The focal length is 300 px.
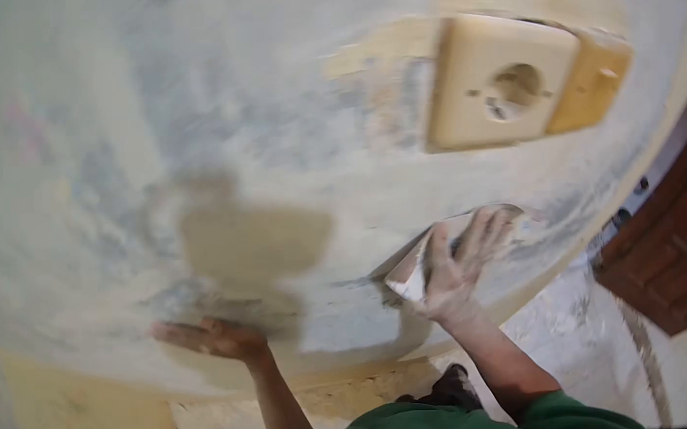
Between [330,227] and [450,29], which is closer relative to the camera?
[450,29]

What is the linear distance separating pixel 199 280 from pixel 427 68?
9.47 inches

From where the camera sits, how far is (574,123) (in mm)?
157

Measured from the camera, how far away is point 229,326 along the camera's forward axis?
33.2 cm

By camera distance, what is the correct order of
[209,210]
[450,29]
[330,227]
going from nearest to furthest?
[450,29] → [209,210] → [330,227]

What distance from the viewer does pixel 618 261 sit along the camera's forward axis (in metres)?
1.168

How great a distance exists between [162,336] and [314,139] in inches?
13.85

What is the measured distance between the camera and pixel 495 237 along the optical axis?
279 mm

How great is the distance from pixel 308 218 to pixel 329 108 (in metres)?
0.086

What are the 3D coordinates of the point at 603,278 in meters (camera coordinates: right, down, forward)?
(1.579, 0.394, 1.284)

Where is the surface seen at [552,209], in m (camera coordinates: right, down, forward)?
(0.248, -0.007, 0.295)

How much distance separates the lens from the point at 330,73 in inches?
4.90

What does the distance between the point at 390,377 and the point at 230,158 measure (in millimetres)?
1447

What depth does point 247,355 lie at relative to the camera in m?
0.339

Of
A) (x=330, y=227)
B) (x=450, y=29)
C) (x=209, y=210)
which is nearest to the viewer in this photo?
(x=450, y=29)

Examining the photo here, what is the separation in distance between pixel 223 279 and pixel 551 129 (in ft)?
0.932

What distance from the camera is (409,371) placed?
1.312 m

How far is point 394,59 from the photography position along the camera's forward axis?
12.4 centimetres

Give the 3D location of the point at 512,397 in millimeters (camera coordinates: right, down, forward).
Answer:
(228, 255, 308)

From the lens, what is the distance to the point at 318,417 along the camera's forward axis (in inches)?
49.25

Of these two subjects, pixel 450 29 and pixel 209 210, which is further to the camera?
pixel 209 210

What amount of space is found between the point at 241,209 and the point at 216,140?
2.21 inches
